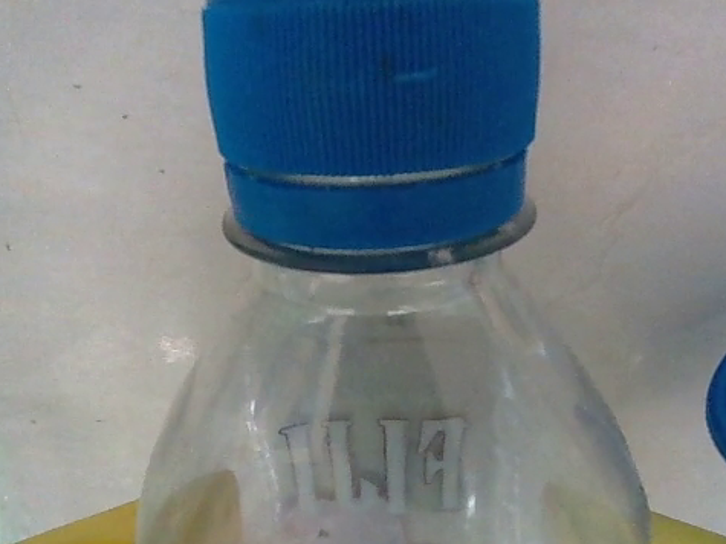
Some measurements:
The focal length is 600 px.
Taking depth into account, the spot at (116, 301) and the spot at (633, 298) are 3.2 inches apart.
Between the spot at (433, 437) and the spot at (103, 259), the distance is 2.4 inches.
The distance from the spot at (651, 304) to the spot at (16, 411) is 4.3 inches.
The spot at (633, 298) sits 3.7 inches from the camera.
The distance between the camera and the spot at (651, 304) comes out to 3.7 inches.
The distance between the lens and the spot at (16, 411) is 4.2 inches.
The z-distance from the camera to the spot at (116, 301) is 3.8 inches.
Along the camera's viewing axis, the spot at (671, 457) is 4.1 inches out.
